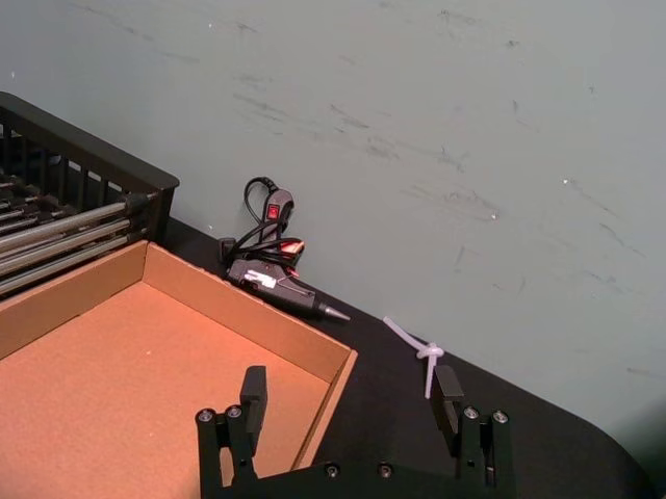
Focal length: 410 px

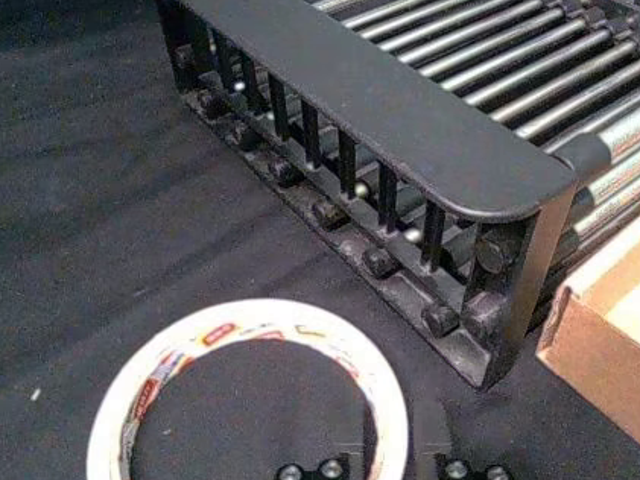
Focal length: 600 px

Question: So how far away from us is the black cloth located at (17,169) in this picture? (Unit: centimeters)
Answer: 28.5 cm

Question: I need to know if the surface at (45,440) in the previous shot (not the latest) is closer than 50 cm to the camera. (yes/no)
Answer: yes

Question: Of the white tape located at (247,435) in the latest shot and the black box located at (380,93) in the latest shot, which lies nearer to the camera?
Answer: the black box

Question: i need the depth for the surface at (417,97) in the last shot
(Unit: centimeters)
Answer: 15.3 cm

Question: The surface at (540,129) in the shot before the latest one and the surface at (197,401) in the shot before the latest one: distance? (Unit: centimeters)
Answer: 33.1 cm

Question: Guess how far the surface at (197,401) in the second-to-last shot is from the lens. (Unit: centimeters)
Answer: 27.5 cm

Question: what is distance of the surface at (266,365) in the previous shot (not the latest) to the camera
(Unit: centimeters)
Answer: 32.6 cm

